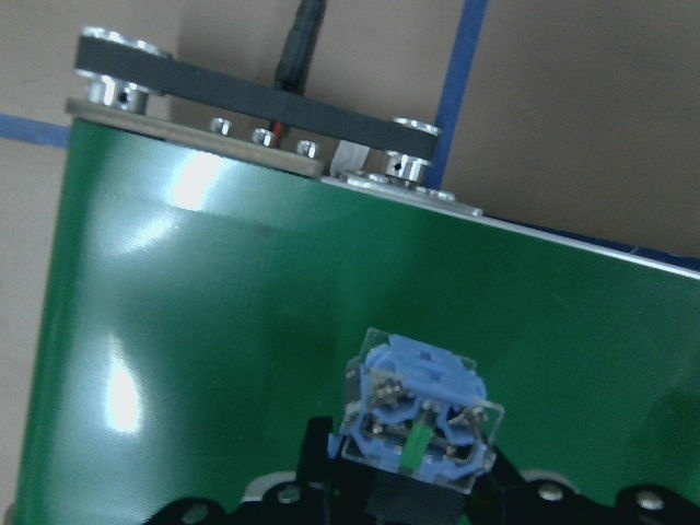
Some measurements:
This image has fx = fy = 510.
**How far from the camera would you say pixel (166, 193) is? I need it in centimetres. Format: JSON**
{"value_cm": 15.9}

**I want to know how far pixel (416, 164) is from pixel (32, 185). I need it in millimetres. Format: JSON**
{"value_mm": 170}

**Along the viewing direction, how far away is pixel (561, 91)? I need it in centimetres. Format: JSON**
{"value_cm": 23.2}

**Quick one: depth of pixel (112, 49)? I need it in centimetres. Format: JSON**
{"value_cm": 15.1}

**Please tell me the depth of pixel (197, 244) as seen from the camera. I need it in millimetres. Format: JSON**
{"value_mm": 162}

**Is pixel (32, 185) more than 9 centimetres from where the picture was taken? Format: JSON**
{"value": true}

